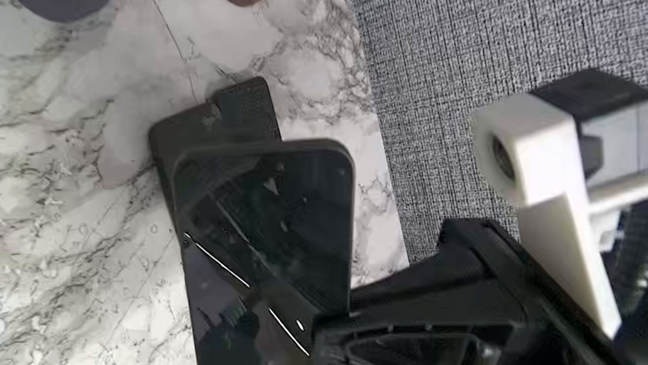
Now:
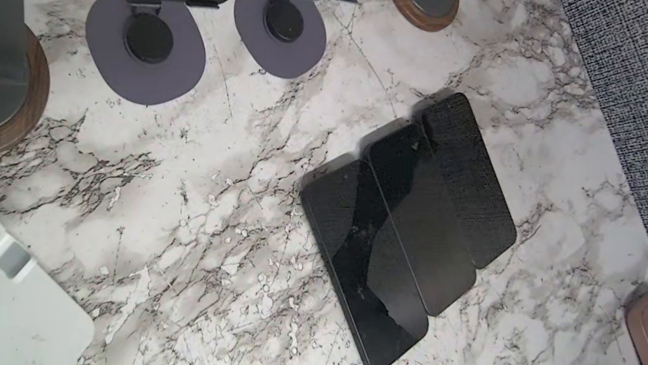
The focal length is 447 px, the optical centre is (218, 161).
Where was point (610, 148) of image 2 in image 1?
[381, 150]
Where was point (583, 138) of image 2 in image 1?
[362, 138]
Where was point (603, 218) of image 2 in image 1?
[372, 212]
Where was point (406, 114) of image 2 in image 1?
[204, 92]
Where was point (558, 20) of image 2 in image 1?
[350, 25]
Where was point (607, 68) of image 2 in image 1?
[383, 78]
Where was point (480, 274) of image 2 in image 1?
hidden
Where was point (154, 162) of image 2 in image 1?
out of view
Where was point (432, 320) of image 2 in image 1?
hidden
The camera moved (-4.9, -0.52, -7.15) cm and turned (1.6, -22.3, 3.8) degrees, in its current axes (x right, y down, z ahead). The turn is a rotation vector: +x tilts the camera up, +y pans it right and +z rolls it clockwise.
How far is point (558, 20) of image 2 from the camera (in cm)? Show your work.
In image 1: (350, 25)
Lens distortion: small, but non-square pixels can throw off triangulation
Estimated depth ~ 53.6 cm
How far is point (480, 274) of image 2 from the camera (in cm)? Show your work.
In image 1: hidden, so can't triangulate
Estimated depth ~ 41.3 cm
